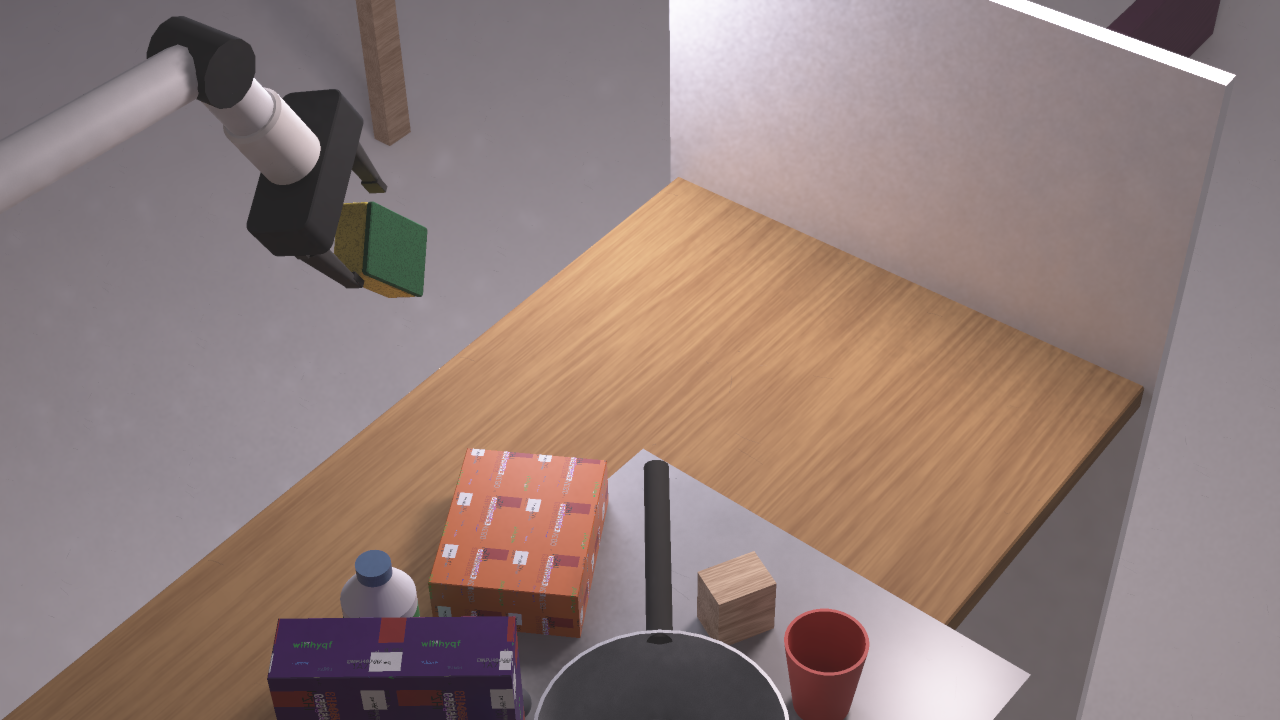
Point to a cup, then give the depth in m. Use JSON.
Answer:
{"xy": [824, 652], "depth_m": 1.585}

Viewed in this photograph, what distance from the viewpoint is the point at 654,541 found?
1555 millimetres

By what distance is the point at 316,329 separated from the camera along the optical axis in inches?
128.25

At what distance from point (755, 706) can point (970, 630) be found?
32.70 inches

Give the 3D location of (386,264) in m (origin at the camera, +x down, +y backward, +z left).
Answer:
(-0.083, -1.608, 0.220)

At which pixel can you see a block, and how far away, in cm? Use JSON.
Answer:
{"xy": [736, 599], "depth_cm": 159.9}

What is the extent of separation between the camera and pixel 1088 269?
1836mm

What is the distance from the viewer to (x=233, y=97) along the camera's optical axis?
4.577ft

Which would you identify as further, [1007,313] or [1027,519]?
[1007,313]

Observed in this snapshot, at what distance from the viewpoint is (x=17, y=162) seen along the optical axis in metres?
1.240

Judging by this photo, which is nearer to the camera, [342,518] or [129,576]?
[342,518]

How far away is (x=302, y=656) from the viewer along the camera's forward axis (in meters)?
1.365

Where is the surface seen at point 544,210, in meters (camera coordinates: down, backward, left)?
(-0.282, -3.499, 0.180)

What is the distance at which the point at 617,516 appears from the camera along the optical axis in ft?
5.753

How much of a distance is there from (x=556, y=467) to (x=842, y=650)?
325 millimetres

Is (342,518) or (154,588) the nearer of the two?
(342,518)

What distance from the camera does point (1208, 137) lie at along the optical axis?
1663 mm

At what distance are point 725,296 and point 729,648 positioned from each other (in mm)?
582

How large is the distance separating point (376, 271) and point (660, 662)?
0.411 metres
